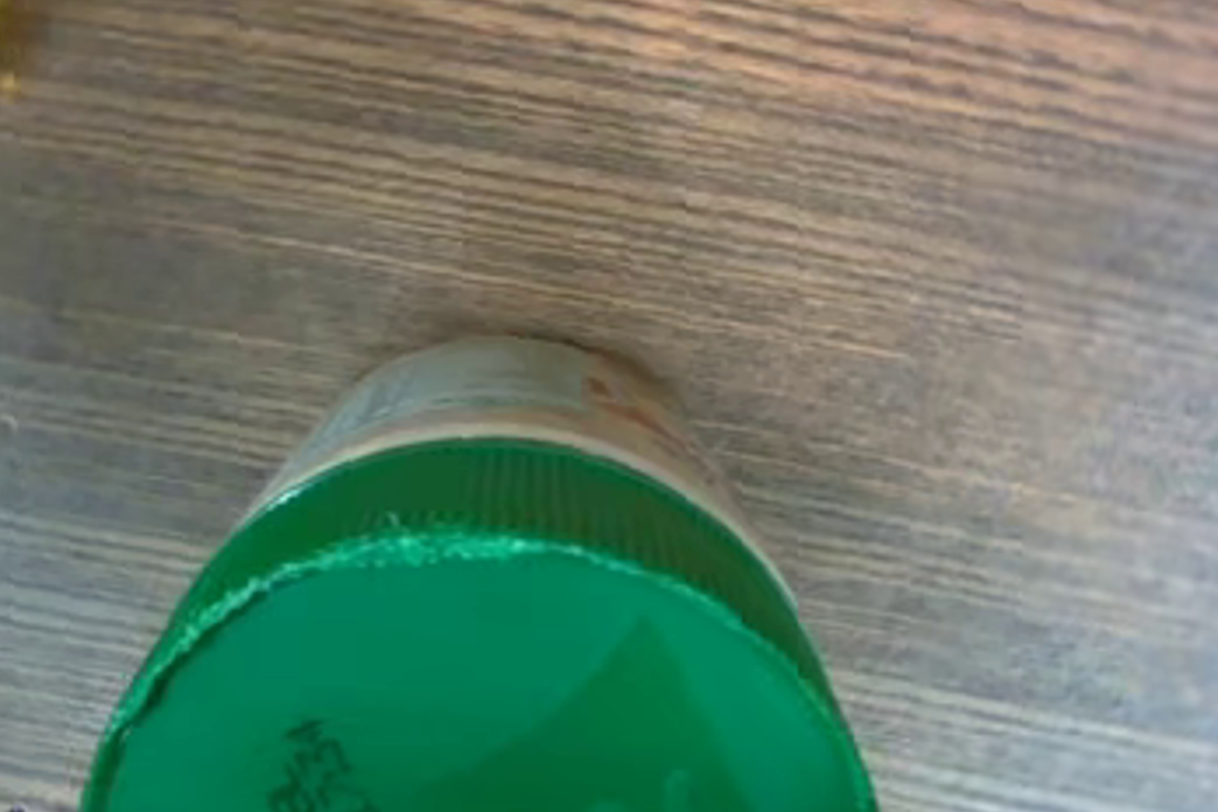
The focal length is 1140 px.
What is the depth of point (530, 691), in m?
0.080
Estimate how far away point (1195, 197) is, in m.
0.151
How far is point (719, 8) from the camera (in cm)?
14.9
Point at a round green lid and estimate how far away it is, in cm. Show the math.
Location: (498, 785)
Edge pixels: (92, 770), (862, 770)
Apparent size = 862 - 92 = 770 px
Real size ≈ 5.6 cm
Depth = focal length · real size / apparent size = 1140 · 5.6 / 770 = 8.3 cm
